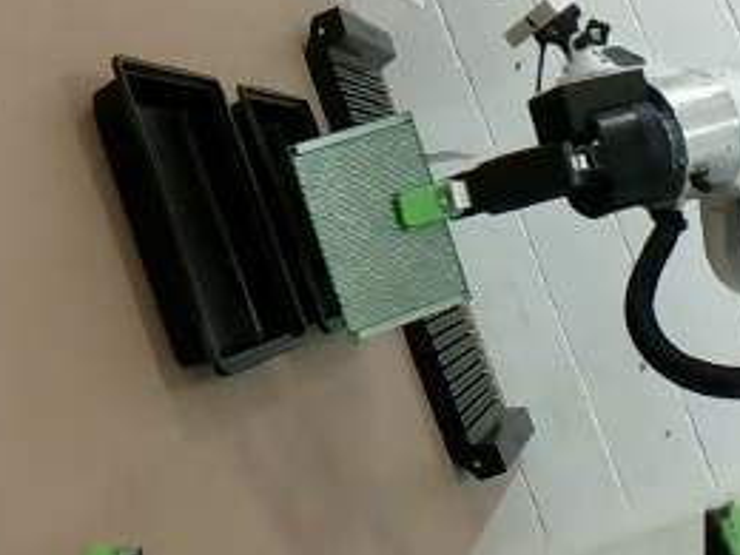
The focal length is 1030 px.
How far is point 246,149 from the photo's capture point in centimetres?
71.1

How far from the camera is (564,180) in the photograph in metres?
0.606

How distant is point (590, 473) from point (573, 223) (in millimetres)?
533

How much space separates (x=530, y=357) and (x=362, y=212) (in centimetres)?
161.9

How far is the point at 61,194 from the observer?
51.5cm

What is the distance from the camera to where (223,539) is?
54.8 centimetres

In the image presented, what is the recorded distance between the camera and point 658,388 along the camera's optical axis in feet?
6.779

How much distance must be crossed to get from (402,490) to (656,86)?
15.07 inches

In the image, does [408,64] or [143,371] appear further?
[408,64]

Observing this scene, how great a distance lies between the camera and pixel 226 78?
77.8 centimetres

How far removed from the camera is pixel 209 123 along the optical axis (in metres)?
0.680

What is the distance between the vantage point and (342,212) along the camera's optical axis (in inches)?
22.56

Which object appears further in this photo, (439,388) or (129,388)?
(439,388)

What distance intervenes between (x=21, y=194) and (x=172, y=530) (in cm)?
18.3

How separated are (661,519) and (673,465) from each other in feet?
0.400

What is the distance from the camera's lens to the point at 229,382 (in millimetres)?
617

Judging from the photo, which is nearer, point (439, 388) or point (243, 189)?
point (243, 189)

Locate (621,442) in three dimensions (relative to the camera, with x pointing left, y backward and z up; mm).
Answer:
(-524, -2098, -350)

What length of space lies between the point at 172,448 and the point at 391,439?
0.323 m

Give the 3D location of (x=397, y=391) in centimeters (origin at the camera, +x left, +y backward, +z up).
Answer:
(-2.3, -88.9, -9.9)

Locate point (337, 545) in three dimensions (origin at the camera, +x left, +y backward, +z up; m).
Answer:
(0.023, -0.671, -0.178)

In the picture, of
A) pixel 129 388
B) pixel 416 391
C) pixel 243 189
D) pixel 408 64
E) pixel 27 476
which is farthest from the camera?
pixel 408 64

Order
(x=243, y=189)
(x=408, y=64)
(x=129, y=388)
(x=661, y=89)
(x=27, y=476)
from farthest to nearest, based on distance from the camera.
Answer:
(x=408, y=64)
(x=243, y=189)
(x=661, y=89)
(x=129, y=388)
(x=27, y=476)
